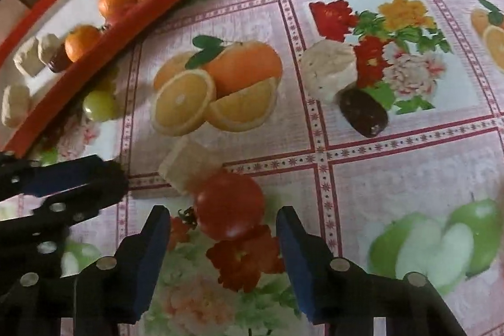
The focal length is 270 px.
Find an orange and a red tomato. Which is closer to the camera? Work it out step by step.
Orange: pixel (182, 100), depth ~ 17.1 cm
Red tomato: pixel (228, 203), depth ~ 11.3 cm
Comparison: 11.3 < 17.1
Closer to the camera: red tomato
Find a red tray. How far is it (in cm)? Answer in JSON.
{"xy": [67, 7], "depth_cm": 27.6}
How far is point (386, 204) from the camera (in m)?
0.111
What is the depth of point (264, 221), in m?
0.129
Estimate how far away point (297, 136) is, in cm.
13.8
